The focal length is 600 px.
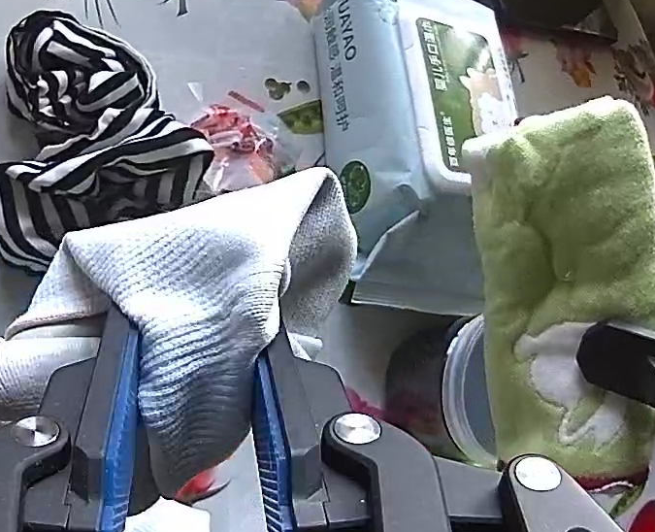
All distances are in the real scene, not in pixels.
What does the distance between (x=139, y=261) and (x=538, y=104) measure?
369 mm

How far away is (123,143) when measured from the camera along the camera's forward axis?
20.7 cm

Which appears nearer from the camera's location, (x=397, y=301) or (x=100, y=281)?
(x=100, y=281)

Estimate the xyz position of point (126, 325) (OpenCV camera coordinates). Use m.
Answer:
(-0.036, 0.012, 0.105)

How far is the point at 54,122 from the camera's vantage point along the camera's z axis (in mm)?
223

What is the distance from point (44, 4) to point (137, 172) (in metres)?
0.113

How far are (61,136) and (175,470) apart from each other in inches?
6.67

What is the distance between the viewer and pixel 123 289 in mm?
108

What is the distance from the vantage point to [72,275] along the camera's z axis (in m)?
0.115

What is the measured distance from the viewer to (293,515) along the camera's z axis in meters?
0.075

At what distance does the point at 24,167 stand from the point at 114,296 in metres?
0.123

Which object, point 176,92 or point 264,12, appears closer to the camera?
point 176,92

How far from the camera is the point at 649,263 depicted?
15.2 centimetres

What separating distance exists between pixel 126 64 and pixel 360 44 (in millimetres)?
111

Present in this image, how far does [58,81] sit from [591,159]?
0.203 meters

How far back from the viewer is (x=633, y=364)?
15.0 cm

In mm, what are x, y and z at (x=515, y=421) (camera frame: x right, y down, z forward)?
(62, 51, 182)

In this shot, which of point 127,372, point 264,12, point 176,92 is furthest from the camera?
point 264,12

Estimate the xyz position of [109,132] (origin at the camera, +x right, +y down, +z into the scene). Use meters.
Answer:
(-0.085, -0.052, 0.219)

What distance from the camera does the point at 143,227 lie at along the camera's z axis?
4.46 inches

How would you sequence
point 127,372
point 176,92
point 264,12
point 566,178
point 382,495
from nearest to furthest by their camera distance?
point 382,495 → point 127,372 → point 566,178 → point 176,92 → point 264,12

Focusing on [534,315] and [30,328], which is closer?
[30,328]

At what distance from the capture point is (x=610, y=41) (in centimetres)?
47.5
